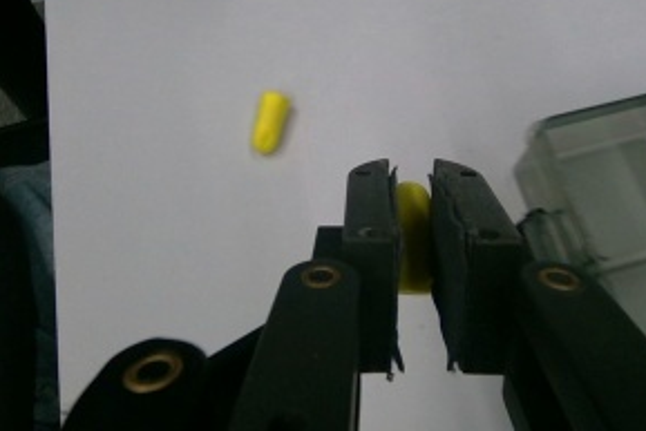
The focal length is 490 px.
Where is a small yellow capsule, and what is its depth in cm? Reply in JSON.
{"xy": [273, 101], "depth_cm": 20.2}
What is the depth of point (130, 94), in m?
0.218
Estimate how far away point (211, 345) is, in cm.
17.8
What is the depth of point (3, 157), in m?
0.401
